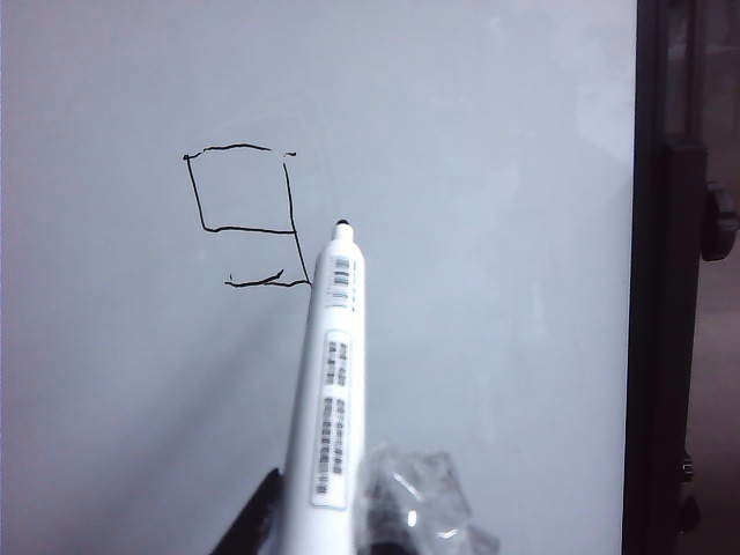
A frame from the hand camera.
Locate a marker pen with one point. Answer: (328, 382)
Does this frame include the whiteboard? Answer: yes
